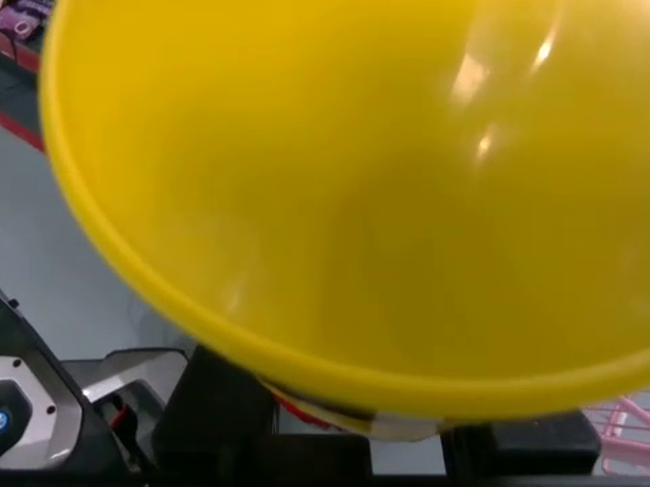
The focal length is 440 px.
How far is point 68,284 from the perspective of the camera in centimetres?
112.8

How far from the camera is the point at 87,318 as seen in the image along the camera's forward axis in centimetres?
111.1

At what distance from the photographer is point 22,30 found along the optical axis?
951mm

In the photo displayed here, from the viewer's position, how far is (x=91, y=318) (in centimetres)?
111.4

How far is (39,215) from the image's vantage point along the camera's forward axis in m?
1.18

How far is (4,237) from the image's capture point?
115.1 centimetres

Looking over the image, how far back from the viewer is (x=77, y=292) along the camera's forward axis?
112.5 centimetres

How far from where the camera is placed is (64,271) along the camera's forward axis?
3.741 ft
